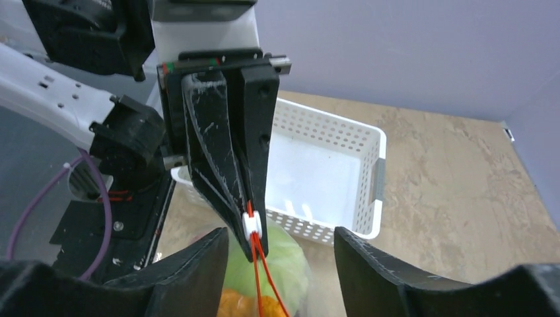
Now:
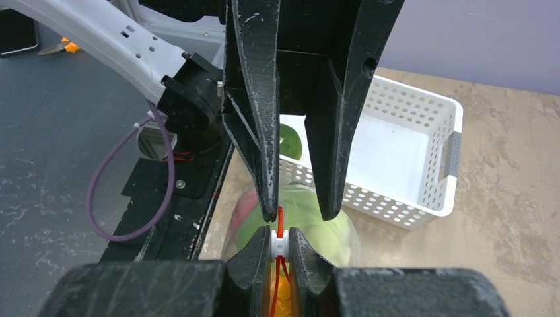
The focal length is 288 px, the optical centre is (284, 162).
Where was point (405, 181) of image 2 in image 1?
[341, 205]
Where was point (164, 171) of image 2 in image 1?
[100, 213]
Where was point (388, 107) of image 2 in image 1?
[323, 135]
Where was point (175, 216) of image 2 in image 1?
[114, 260]
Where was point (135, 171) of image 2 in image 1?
[66, 215]
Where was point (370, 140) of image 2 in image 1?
[308, 167]
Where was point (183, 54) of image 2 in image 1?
[112, 98]
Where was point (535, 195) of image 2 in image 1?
[451, 208]
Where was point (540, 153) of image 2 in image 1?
[453, 169]
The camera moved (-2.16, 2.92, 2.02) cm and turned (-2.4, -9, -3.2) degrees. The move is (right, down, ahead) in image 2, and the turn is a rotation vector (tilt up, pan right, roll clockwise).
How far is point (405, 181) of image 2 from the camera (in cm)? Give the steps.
Match in image 1: (341, 205)
Lens distortion: small
With the camera's turn undone = (341, 205) rotated by (2.4, 9, 3.2) degrees = (387, 199)
Disparity in x = 387 - 405 = -18 px
Pixels from centre = 387 - 284 = 103 px
Depth = (focal length * move right - pixels from centre * move ahead) / disparity = (288 * (-2.16) - 103 * 2.02) / (-18) = (-622.08 - 208.06) / (-18) = -830.14 / (-18) = 46.1 cm
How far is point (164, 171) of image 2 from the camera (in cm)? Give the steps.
Match in image 1: (100, 213)
Lens distortion: small
With the camera's turn undone = (100, 213) rotated by (2.4, 9, 3.2) degrees = (157, 189)
Disparity in y = 189 - 171 = 18 px
Pixels from centre = 189 - 162 = 27 px
Depth = (focal length * move down - pixels from centre * move ahead) / disparity = (288 * 2.92 - 27 * 2.02) / 18 = (840.96 - 54.54) / 18 = 786.42 / 18 = 43.7 cm
